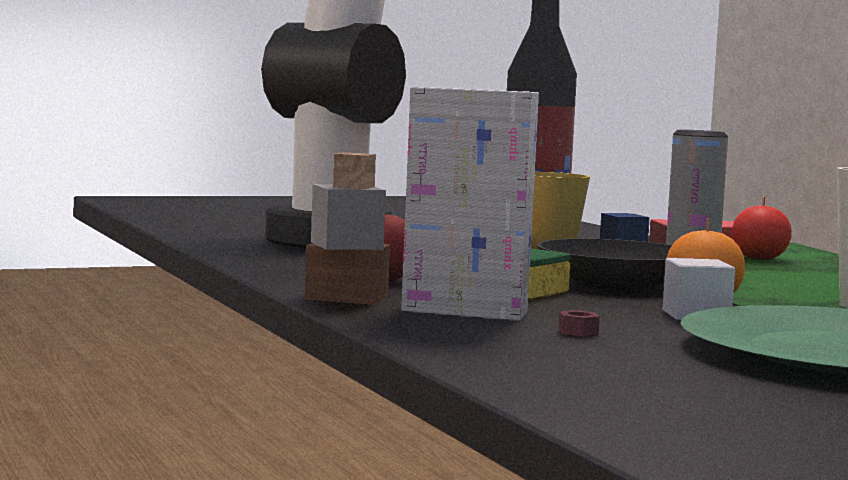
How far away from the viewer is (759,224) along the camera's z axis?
4.431 ft

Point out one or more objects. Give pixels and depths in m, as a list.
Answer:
- nut (579, 323): 0.913 m
- block (347, 275): 1.009 m

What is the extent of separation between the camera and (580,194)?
1342mm

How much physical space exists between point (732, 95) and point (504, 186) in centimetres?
554.7

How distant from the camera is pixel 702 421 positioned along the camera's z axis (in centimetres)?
69.2

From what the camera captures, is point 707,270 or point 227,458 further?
point 227,458

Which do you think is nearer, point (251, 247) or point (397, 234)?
point (397, 234)

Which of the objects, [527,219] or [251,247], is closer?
[527,219]

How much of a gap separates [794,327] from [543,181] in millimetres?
424

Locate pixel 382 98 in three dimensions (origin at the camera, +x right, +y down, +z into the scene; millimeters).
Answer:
(-42, -144, 1341)

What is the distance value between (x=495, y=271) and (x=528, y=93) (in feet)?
0.43

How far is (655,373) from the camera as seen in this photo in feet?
2.64

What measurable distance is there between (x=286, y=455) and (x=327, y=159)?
1.65 m

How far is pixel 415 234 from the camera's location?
97.3 cm

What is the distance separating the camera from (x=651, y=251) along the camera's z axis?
122.1cm

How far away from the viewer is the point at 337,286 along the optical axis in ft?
3.32

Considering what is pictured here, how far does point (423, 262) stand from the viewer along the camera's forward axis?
974 mm

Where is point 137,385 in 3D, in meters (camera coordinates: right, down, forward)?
(-0.751, 0.381, 3.449)
